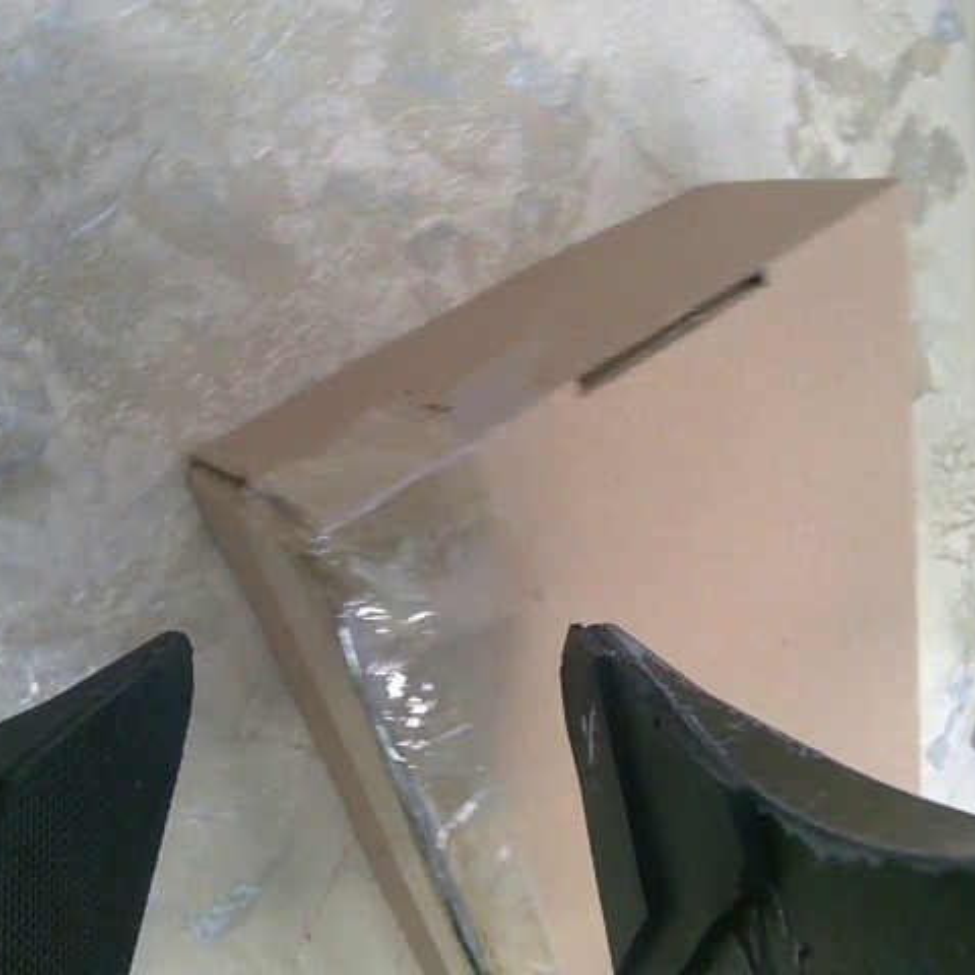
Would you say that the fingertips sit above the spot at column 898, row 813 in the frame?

yes

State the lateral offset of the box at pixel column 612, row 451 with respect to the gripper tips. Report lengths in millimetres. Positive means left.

-43

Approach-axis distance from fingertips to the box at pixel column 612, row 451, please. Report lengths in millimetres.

42

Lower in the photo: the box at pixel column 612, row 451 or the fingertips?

the fingertips

